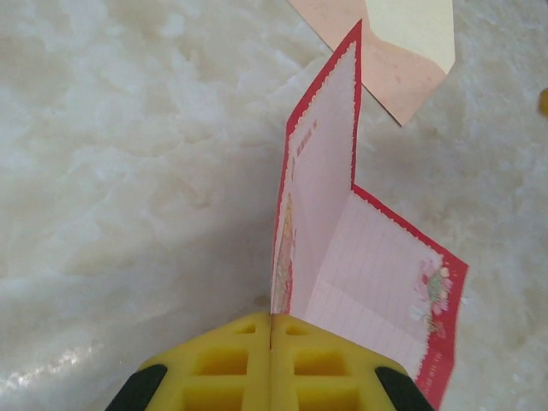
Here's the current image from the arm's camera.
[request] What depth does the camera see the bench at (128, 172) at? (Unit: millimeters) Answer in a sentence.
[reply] The estimated depth of the bench at (128, 172) from the camera is 199 millimeters.
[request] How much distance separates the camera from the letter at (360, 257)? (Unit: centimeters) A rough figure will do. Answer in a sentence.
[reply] The distance between the lens and the letter at (360, 257) is 24 centimeters.
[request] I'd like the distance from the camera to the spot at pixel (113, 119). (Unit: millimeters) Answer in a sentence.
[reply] In camera coordinates, the spot at pixel (113, 119) has a depth of 205 millimeters.
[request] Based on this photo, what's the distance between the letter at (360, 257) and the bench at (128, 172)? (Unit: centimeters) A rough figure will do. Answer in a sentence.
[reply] The bench at (128, 172) lies at a distance from the letter at (360, 257) of about 16 centimeters.
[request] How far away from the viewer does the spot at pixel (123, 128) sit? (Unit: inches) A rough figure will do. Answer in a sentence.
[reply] From the lens, the spot at pixel (123, 128) is about 8 inches away.
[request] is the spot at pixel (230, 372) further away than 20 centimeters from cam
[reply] no
